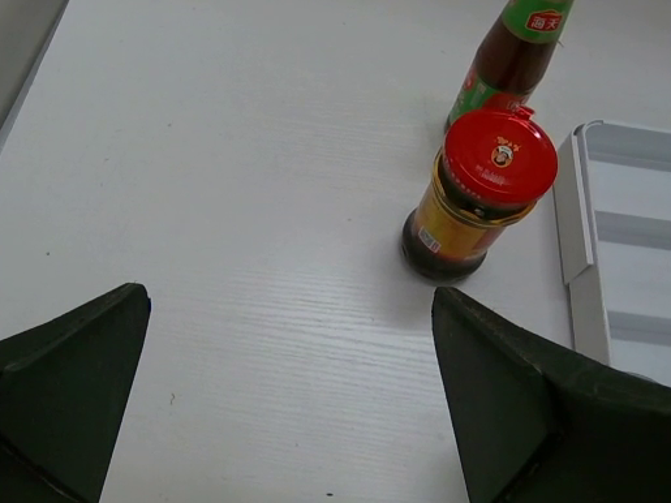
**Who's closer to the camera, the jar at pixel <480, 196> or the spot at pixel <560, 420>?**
The spot at pixel <560, 420> is closer to the camera.

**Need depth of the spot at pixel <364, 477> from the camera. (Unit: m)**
The camera is 0.343 m from the spot at pixel <364, 477>.

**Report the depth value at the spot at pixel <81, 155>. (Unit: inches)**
The spot at pixel <81, 155> sits about 16.7 in away.

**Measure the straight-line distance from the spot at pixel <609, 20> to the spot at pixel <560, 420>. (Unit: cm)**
The distance is about 60.6 cm.

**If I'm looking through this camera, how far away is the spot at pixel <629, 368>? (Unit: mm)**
Looks like 386 mm.

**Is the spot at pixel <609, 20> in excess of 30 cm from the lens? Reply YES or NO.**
YES

